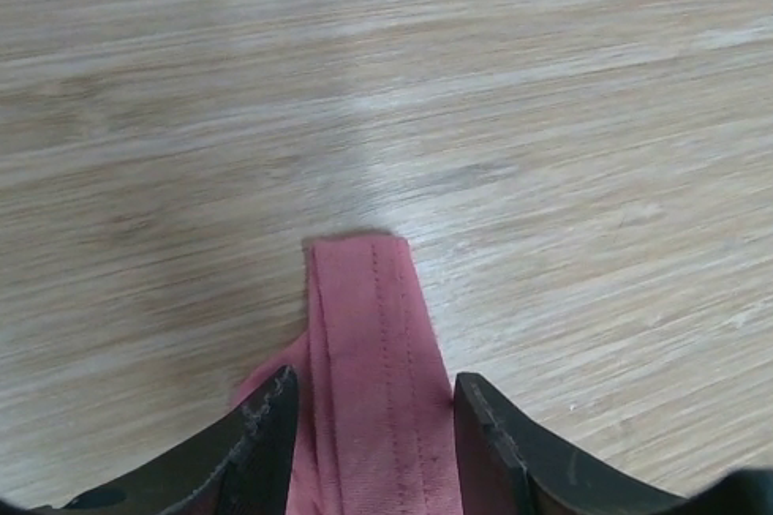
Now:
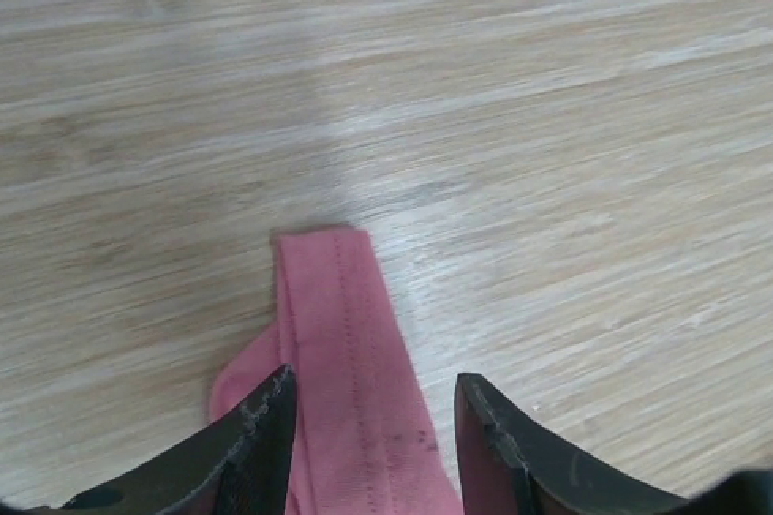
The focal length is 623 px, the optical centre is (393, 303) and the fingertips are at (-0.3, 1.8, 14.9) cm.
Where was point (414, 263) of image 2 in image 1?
[455, 250]
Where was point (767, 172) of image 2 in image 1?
out of view
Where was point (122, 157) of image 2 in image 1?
[148, 123]
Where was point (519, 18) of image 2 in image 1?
out of view
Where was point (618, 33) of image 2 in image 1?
[681, 10]
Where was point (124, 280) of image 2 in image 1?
[146, 259]
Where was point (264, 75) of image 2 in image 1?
[305, 38]
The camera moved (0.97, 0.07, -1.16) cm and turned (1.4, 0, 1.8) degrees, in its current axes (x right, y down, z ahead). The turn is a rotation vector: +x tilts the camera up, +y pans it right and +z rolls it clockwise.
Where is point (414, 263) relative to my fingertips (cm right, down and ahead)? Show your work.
Match in image 1: (455, 250)
Lens distortion: small
Without the rotation = (455, 250) rotated by (-1.4, 0, -1.8) degrees = (453, 263)
Disparity in x = 453 - 414 = 39 px
Pixels from centre = 453 - 393 = 60 px
Depth = (focal length * move right - pixels from centre * move ahead) / disparity = (623 * 0.97 - 60 * (-1.16)) / 39 = (604.31 - (-69.6)) / 39 = 673.91 / 39 = 17.3 cm
Right of the camera = (x - centre x) * depth / focal length = (414 - 393) * 17.3 / 623 = 0.6 cm
Down from the camera = (y - centre y) * depth / focal length = (263 - 303) * 17.3 / 623 = -1.1 cm
Offset = (right, down, depth) - fingertips = (0.6, -1.1, 17.3) - (-0.3, 1.8, 14.9) = (0.9, -2.9, 2.4) cm
If I closed now, would that point be between the fingertips? no
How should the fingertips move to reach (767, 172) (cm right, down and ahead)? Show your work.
Match in image 1: out of view, so can't triangulate
Depth by eye: about 21.6 cm
Right of the camera = (x - centre x) * depth / focal length = (767 - 393) * 21.6 / 623 = 13.0 cm
Down from the camera = (y - centre y) * depth / focal length = (172 - 303) * 21.6 / 623 = -4.5 cm
Offset = (right, down, depth) - fingertips = (13.0, -4.5, 21.6) - (-0.3, 1.8, 14.9) = (13.3, -6.3, 6.7) cm
If I closed now, would that point be between the fingertips? no
